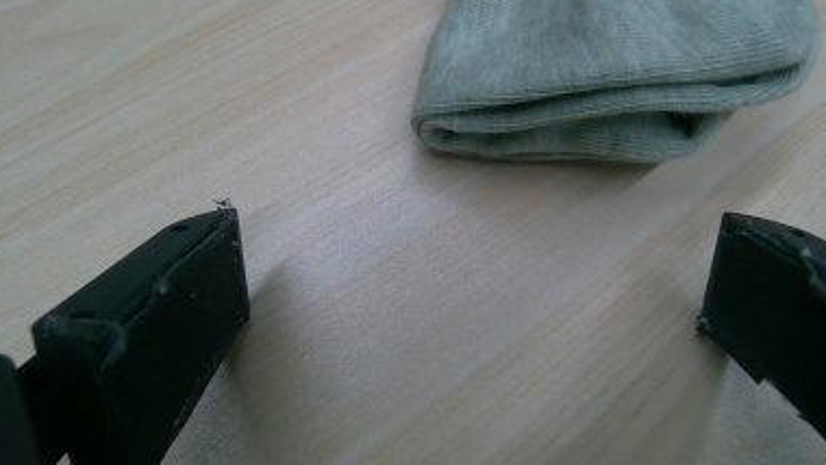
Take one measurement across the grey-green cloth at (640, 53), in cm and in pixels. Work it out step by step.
Real size: about 7.7 cm
Opposite edges: (429, 53), (816, 53)
Size in the image = 816 - 429 = 387 px
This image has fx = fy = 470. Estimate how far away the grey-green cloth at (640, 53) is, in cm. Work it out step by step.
Depth = focal length * real size / size in the image = 470 * 7.7 / 387 = 9.4 cm
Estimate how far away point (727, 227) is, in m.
0.080
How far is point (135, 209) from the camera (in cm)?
10.8
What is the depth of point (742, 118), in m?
0.118
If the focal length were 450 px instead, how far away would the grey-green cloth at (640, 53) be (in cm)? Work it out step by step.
Depth = focal length * real size / size in the image = 450 * 7.7 / 387 = 9.0 cm
